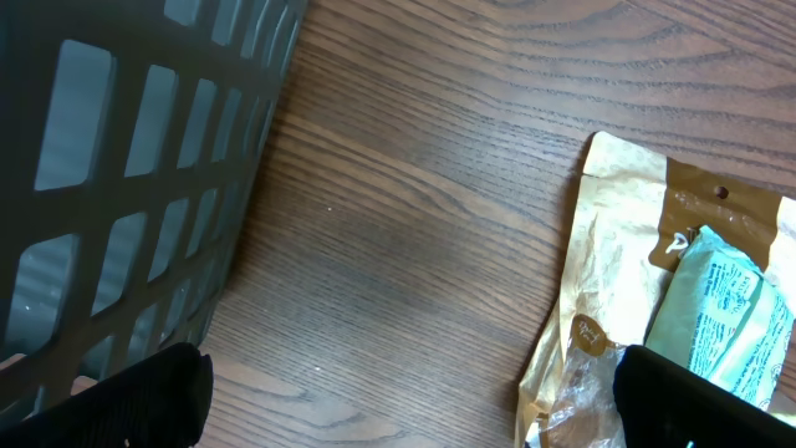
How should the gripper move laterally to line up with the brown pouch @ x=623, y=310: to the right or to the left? Right.
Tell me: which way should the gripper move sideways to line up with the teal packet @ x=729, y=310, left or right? Right.
